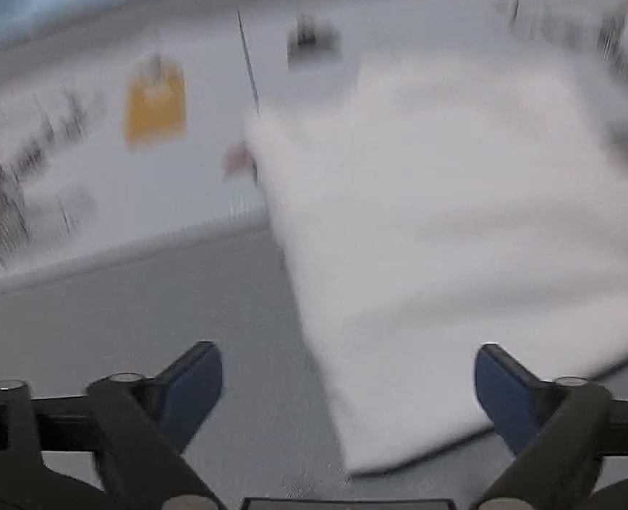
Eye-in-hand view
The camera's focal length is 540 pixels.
Q: distance between the spot at column 265, row 487 and the spot at column 128, row 435 in centimetres? Answer: about 21.0 centimetres
Looking at this photo, what's the depth of the spot at column 404, row 459 in centimetres? Answer: about 25.6 centimetres
If you stretched a string from the spot at column 613, row 237 straight to the spot at column 404, row 459, how long would it be in centimetres? Answer: about 17.4 centimetres
Which of these is closer to the viewer: the spot at column 128, row 435 or the spot at column 613, row 237? Answer: the spot at column 128, row 435
Need the closer of the spot at column 120, row 119 and the spot at column 52, row 349 to the camera. Answer: the spot at column 52, row 349
How far off is the spot at column 393, row 168 from whoever took this picture in centimetres? Answer: about 33.2 centimetres
